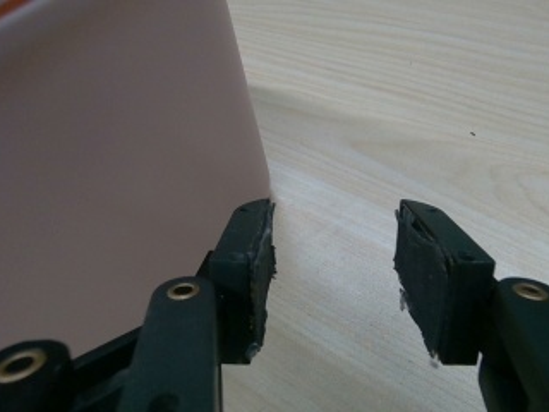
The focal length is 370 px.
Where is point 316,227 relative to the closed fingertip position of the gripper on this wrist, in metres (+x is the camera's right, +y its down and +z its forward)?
(0.004, 0.004, 0.073)

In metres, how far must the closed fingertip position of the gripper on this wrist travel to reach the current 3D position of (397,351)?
0.069

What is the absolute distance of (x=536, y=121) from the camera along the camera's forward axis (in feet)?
0.656

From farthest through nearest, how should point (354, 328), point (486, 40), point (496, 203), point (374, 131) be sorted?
point (486, 40) > point (374, 131) > point (496, 203) > point (354, 328)

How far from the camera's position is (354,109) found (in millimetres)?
229

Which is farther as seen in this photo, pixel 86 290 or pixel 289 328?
pixel 289 328

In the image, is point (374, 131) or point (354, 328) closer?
point (354, 328)

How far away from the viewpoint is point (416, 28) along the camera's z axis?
0.269 m

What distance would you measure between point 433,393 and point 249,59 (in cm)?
24.3

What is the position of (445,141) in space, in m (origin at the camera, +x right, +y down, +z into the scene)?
(0.096, -0.036, 0.202)

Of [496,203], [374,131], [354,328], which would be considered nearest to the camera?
[354,328]

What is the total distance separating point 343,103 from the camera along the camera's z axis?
0.233 metres

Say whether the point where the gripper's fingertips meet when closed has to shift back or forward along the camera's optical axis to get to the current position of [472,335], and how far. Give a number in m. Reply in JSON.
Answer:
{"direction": "back", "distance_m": 0.042}

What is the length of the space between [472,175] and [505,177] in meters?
0.016

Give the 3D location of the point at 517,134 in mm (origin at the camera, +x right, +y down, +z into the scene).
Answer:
(135, -40, 196)

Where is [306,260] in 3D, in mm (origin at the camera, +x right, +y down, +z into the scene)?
(15, 25, 175)

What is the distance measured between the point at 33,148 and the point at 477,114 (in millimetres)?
219

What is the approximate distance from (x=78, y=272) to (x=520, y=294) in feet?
0.315

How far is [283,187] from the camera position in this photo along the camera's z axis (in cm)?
20.2

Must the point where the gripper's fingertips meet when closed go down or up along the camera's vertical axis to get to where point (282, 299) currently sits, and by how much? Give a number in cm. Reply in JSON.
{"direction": "down", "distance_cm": 3.5}

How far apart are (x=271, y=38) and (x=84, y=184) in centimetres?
24.4

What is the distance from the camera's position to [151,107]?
0.090 m

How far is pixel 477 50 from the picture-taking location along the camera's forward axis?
243 millimetres

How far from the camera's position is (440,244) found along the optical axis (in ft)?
0.240

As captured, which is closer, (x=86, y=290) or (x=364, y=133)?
(x=86, y=290)

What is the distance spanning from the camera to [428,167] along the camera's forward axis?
0.636 feet
